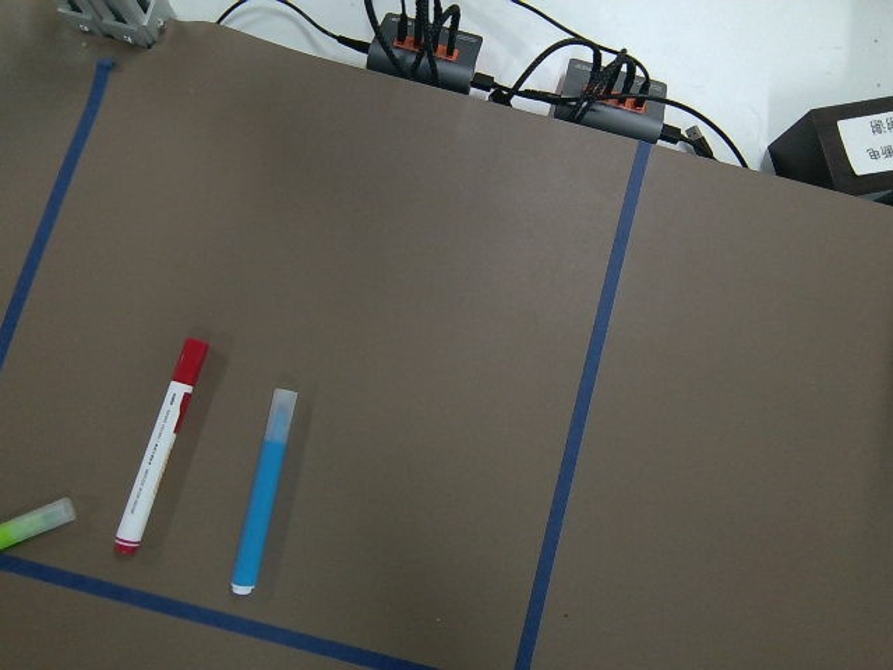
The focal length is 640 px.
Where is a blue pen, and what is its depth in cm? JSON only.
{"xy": [246, 571], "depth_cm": 41.4}
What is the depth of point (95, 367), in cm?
44.1
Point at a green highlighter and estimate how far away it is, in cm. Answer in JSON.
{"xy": [48, 517], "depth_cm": 41.6}
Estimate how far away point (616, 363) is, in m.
0.459
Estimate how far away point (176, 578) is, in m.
0.421
